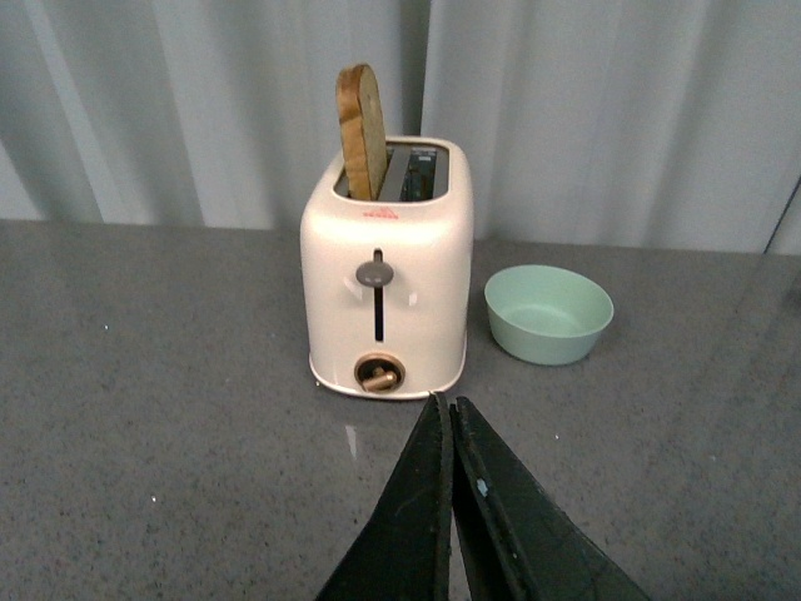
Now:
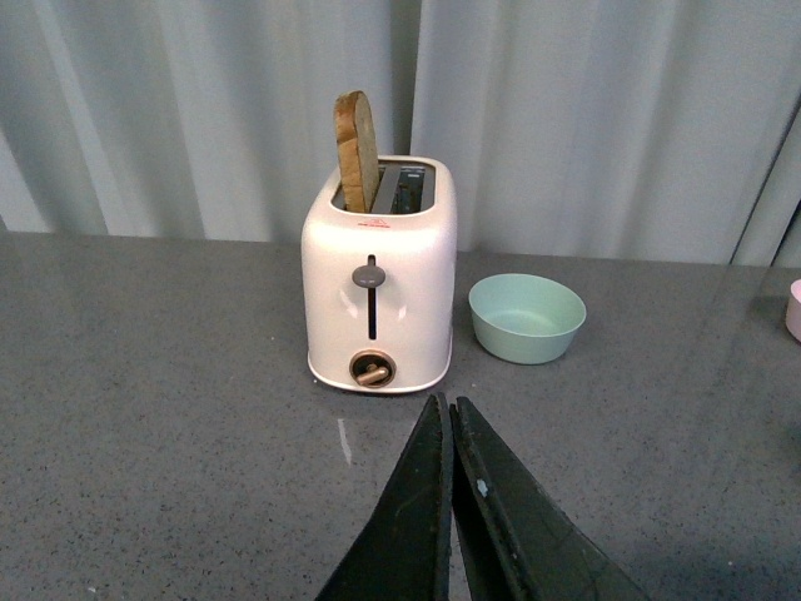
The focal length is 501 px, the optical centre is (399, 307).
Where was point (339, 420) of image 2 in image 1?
[343, 428]
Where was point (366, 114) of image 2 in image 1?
[372, 90]
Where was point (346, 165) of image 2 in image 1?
[349, 148]
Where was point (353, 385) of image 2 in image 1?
[358, 390]
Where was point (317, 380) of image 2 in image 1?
[319, 383]
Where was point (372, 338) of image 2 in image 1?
[379, 340]
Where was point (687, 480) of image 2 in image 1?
[730, 500]
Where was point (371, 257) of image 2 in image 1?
[377, 251]
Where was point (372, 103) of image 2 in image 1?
[379, 78]
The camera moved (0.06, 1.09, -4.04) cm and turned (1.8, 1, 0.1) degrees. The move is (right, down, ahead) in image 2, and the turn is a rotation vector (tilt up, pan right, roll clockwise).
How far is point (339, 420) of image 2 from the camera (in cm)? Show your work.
In image 1: (343, 428)
Lens distortion: small
Without the rotation = (343, 428) rotated by (-1.8, -1, -0.1) degrees = (334, 445)
Parallax in y = 445 − 420 = 25 px
Pixels from centre = 445 − 307 = 138 px
Depth = (focal length × move down − pixels from centre × move ahead) / parallax = (501 × 1.09 − 138 × (-4.04)) / 25 = (546.09 − (-557.52)) / 25 = 1103.61 / 25 = 44.1 cm
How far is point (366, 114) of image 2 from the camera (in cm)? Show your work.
In image 1: (372, 90)
Lens distortion: small
Without the rotation = (372, 90) rotated by (-1.8, -1, -0.1) degrees = (363, 108)
Parallax in y = 108 − 114 = -6 px, too small to triangulate
Depth ≈ 44.8 cm
